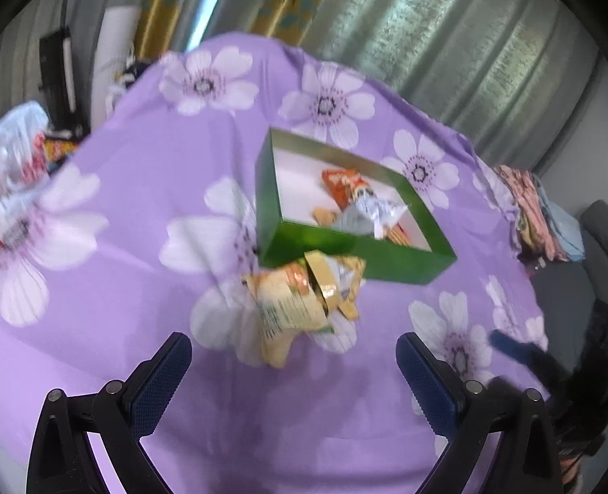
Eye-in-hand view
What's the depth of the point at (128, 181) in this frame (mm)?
238 millimeters.
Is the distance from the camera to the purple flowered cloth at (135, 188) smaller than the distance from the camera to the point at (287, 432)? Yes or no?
No.
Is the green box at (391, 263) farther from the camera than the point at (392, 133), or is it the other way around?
The point at (392, 133).
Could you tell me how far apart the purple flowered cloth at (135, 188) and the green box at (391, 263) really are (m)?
0.316 meters.
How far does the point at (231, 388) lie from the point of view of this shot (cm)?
15.9 centimeters.
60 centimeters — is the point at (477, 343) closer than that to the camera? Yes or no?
Yes.
